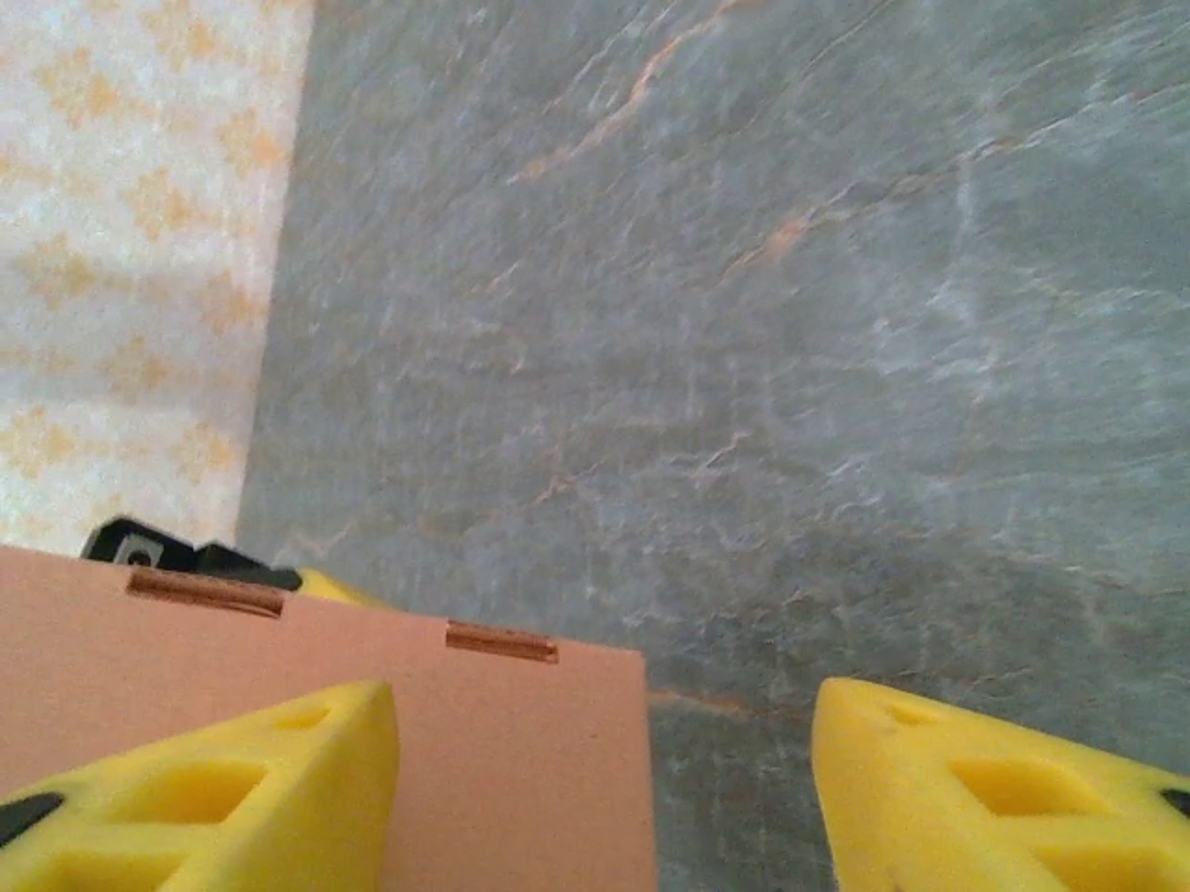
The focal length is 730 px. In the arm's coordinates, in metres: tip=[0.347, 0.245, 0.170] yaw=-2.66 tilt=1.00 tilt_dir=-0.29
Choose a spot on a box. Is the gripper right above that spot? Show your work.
Box: pixel (523, 785)
Going straight down, the gripper lands at: (1022, 634)
Offset right in the picture ~ -0.024 m
Offset up in the picture ~ -0.015 m
Picture right, in the arm's axes = (cos(yaw), sin(yaw)) = (cos(-2.66), sin(-2.66)) = (-0.886, -0.463)
Picture up, in the arm's axes = (-sin(yaw), cos(yaw)) = (0.463, -0.886)
Move = offset right * picture right + offset up * picture up = -0.024 * (-0.886, -0.463) + (-0.015) * (0.463, -0.886) = (0.014, 0.024) m
New position = tip + move = (0.347, 0.245) + (0.014, 0.024) = (0.361, 0.269) m
Length of the move = sqrt(0.014**2 + 0.024**2) = 0.028 m
Lined up (within 0.02 m)? 0.028 >= 0.02, so no
